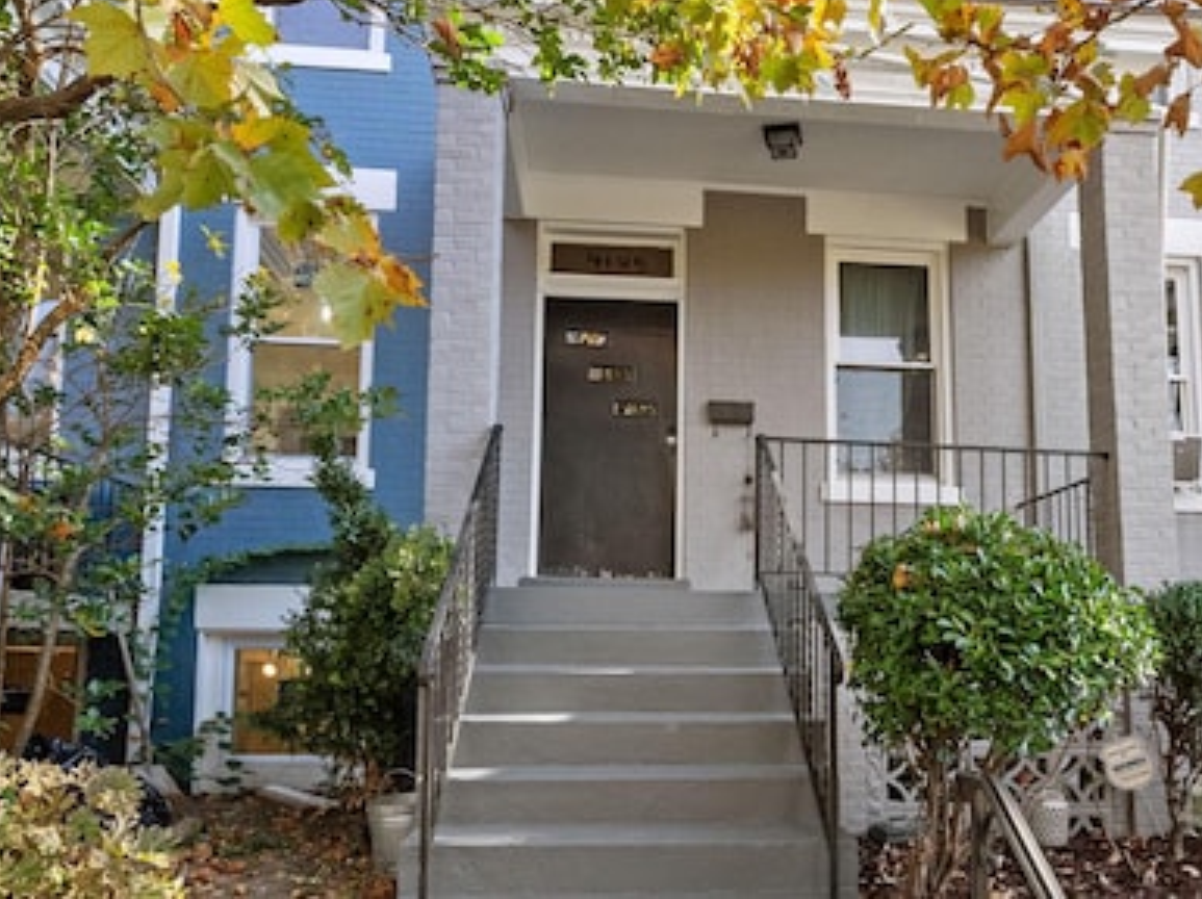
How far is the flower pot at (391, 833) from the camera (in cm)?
704.3
